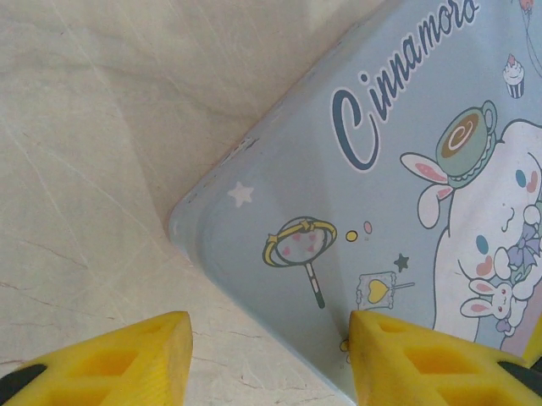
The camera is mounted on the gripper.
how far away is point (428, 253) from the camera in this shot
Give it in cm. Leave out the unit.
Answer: 10.9
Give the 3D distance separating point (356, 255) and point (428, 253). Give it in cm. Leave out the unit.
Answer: 3.2
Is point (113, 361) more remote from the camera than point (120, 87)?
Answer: no
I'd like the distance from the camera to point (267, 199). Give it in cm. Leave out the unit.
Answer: 8.4
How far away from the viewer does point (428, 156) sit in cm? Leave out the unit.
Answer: 11.1
